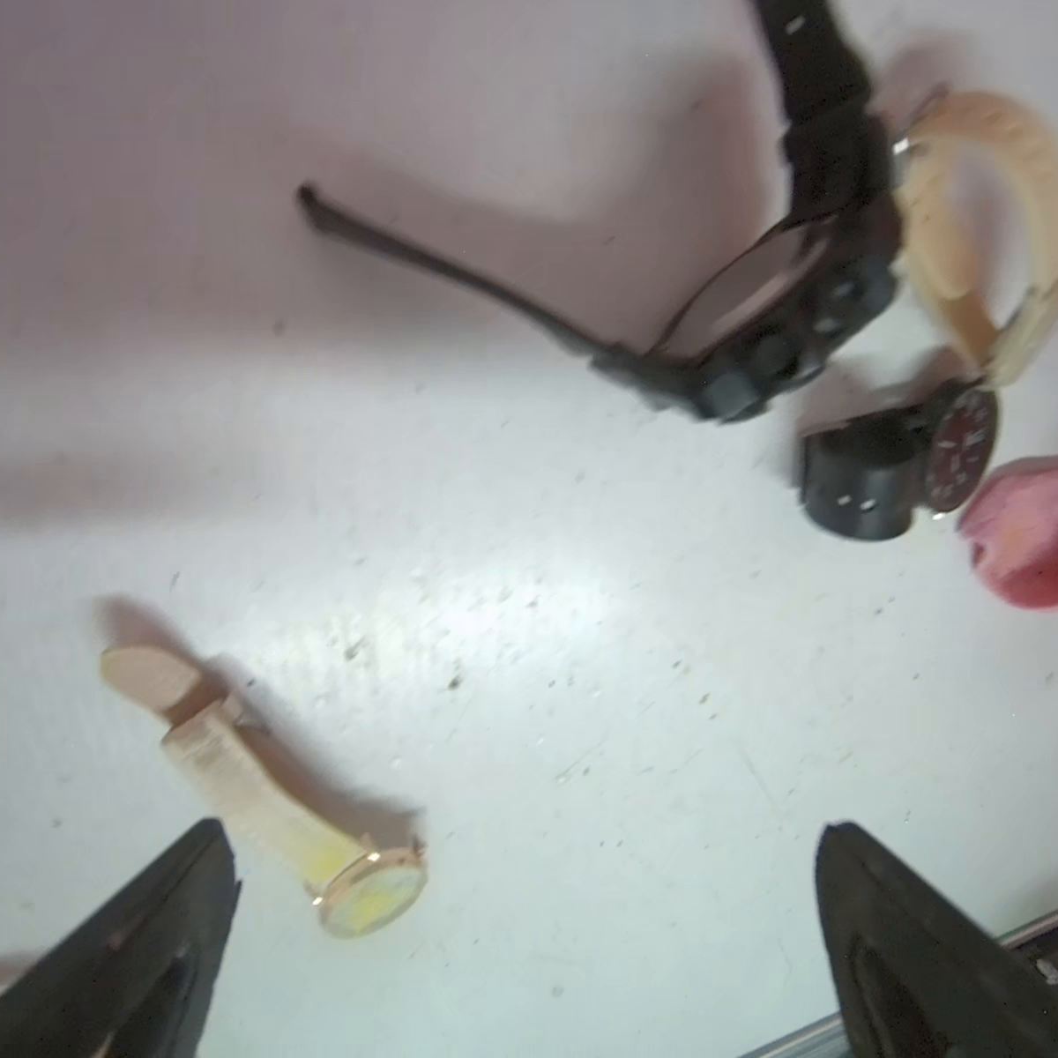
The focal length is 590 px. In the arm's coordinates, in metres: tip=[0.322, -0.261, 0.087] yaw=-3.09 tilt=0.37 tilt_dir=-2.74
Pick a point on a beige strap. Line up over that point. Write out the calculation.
Beige strap: pixel (264, 788)
Going straight down, the gripper lands at: (427, 629)
Offset right in the picture ~ -0.047 m
Offset up in the picture ~ -0.038 m
Picture right, in the arm's axes = (cos(yaw), sin(yaw)) = (cos(-3.09), sin(-3.09)) = (-0.999, -0.052)
Picture up, in the arm's axes = (-sin(yaw), cos(yaw)) = (0.052, -0.999)
Move = offset right * picture right + offset up * picture up = -0.047 * (-0.999, -0.052) + (-0.038) * (0.052, -0.999) = (0.045, 0.040) m
Target = tip + move = (0.322, -0.261) + (0.045, 0.040) = (0.367, -0.221) m
Length of the move = sqrt(0.045**2 + 0.040**2) = 0.060 m
Lined up before moving (within 0.02 m)? 0.060 >= 0.02, so no
